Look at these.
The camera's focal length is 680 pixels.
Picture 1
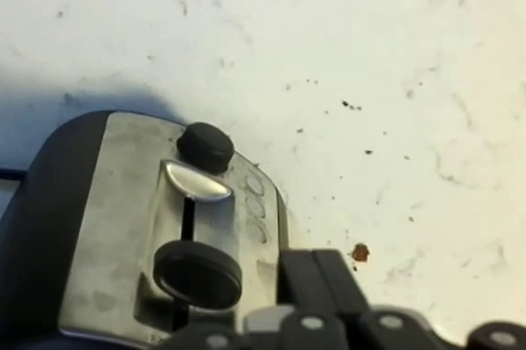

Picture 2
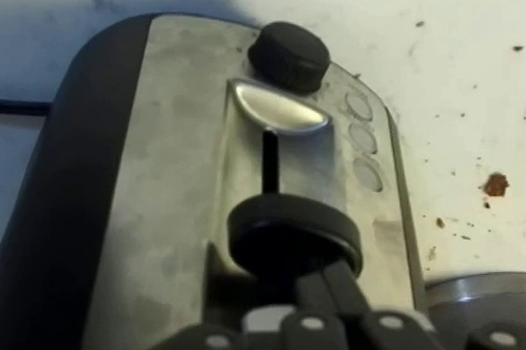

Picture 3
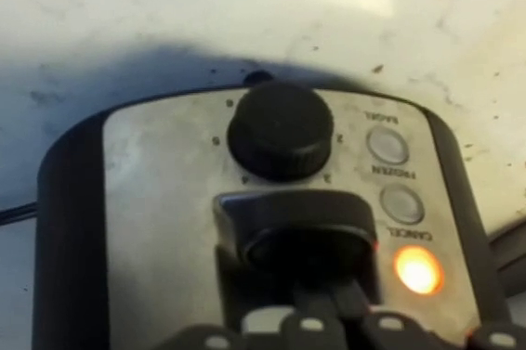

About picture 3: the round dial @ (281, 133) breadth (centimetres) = 2.8
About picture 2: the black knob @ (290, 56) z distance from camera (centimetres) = 23.4
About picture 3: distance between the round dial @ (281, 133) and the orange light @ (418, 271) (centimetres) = 5.2
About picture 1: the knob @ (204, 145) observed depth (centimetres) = 33.5
